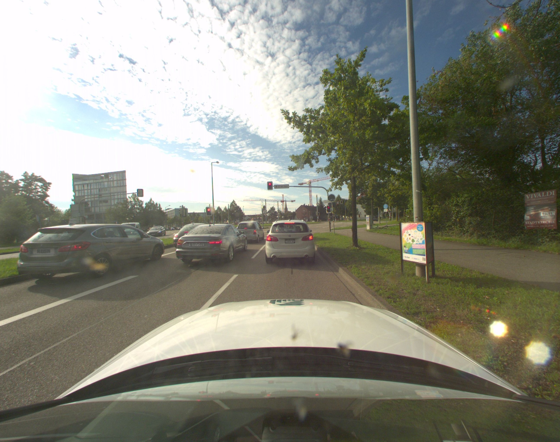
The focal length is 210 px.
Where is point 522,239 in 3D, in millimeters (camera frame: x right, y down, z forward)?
(8110, 676, 7121)

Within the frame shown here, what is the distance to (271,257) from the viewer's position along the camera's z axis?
719cm

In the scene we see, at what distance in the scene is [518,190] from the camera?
7.75 metres

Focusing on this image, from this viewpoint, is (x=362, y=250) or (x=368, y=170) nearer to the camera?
(x=362, y=250)

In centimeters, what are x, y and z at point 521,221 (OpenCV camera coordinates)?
(816, 6, 718)

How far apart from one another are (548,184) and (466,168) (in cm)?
246

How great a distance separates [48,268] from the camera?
538 centimetres

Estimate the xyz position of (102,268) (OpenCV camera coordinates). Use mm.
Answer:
(-5308, 1418, 6136)

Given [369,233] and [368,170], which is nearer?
[368,170]

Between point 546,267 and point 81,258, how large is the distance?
11.4 meters

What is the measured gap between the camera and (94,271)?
5881mm

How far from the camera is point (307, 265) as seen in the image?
277 inches

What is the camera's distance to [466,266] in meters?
5.30

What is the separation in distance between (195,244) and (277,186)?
18.2 m

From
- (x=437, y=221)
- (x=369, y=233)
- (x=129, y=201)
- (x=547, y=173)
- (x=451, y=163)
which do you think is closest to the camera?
(x=547, y=173)

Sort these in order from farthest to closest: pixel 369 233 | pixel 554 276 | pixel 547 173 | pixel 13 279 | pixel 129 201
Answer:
pixel 129 201, pixel 369 233, pixel 547 173, pixel 13 279, pixel 554 276

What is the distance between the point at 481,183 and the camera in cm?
952

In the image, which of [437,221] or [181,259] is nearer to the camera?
[181,259]

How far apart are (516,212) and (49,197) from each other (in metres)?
79.5

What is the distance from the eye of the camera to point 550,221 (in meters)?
6.41

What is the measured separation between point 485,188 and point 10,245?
1655 inches

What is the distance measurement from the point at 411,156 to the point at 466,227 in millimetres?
7339

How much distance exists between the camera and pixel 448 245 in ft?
28.0
